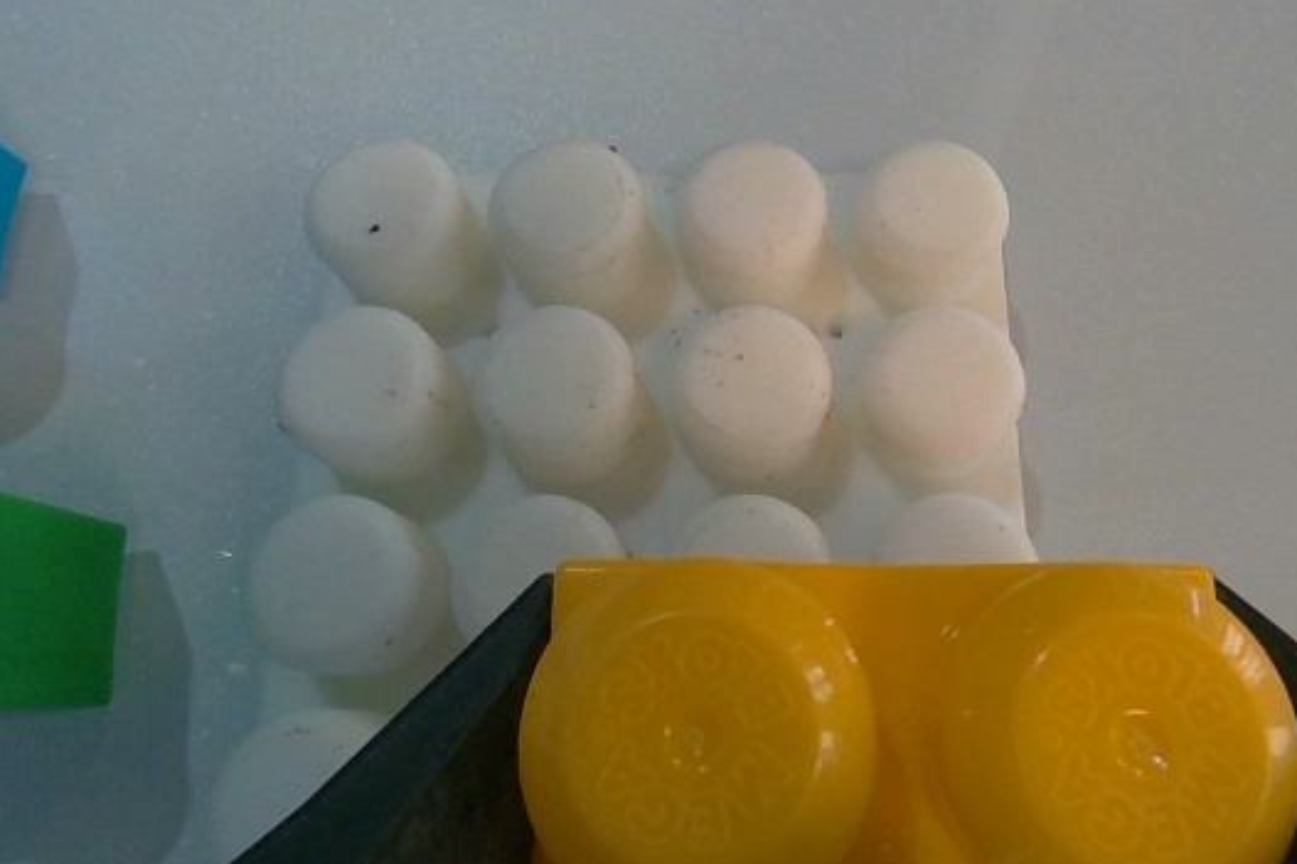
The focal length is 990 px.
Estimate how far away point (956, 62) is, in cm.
20.6
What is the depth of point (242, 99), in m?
0.203
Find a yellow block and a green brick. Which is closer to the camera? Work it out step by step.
Yellow block: at (906, 747), depth ≈ 8.0 cm
Green brick: at (50, 601), depth ≈ 14.9 cm
Compare the depths: 8.0 < 14.9
Answer: yellow block
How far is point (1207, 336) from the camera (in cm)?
18.7
